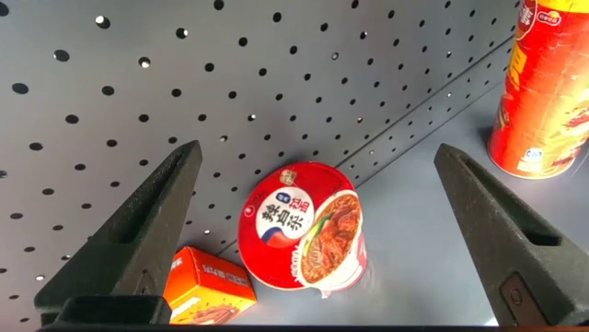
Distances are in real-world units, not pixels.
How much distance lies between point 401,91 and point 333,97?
0.247 ft

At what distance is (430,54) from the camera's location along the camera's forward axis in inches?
10.19

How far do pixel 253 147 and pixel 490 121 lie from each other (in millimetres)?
265

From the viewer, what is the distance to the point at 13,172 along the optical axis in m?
0.161

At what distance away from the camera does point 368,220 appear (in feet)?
1.045

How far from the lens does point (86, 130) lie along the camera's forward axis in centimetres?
16.5

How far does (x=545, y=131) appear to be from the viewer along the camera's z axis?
0.219 m

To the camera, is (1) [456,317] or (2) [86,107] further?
(1) [456,317]

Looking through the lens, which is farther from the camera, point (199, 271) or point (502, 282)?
point (199, 271)

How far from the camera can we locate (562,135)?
220mm

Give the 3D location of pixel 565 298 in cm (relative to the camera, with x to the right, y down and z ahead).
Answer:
(5.9, 2.8, 6.5)

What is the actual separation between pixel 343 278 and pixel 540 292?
0.176 metres

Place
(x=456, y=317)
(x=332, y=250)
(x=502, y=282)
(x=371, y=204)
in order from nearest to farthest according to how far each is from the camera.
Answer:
(x=502, y=282), (x=332, y=250), (x=456, y=317), (x=371, y=204)

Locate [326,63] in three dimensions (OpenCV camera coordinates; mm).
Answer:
(22, -76, 214)

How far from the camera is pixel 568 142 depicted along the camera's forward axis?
22.7cm

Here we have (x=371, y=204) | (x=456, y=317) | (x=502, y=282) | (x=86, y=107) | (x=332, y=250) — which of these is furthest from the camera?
(x=371, y=204)

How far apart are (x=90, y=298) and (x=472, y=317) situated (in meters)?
0.281

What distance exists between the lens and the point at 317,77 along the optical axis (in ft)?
0.717

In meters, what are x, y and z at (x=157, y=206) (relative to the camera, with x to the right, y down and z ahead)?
(-0.042, 0.011, 0.091)

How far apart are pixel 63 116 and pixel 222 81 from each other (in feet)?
0.282

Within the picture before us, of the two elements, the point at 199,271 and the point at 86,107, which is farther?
the point at 199,271

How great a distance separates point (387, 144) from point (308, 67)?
0.476 ft

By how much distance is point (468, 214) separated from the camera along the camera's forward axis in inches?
4.04
